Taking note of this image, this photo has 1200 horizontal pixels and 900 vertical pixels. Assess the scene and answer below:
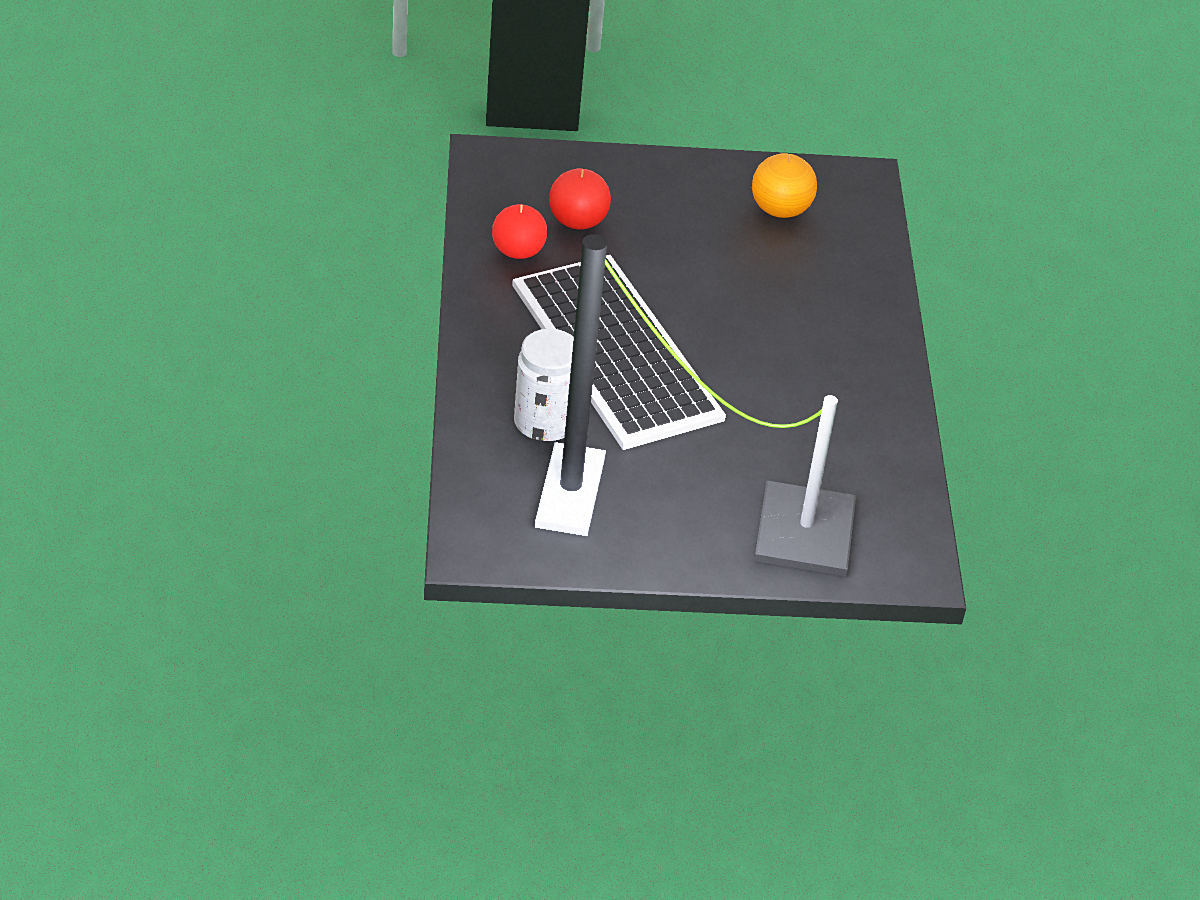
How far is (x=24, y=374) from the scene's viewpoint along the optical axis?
4027 mm

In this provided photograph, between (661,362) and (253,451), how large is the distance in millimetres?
1273

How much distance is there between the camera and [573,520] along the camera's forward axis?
265.0 centimetres

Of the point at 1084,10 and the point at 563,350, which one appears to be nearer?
the point at 563,350

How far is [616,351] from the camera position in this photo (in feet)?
9.338

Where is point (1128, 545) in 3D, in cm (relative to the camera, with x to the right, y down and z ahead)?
(85.0, 15.4, 394.2)

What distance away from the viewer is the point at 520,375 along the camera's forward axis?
2.705 metres

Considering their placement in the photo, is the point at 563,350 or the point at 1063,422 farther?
the point at 1063,422

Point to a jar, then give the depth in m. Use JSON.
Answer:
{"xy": [543, 384], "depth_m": 2.687}

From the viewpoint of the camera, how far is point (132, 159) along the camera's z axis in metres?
4.448

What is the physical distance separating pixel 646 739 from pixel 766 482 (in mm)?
955

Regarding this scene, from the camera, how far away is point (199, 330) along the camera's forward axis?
4.136 m

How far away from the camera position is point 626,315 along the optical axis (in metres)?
2.893

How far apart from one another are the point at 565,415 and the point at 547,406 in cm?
2.9

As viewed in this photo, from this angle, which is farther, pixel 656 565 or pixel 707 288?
pixel 707 288

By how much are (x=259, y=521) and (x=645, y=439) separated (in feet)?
4.034

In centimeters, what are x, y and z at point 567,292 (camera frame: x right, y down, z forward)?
(-3.9, -18.7, 291.4)

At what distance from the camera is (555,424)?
107.52 inches
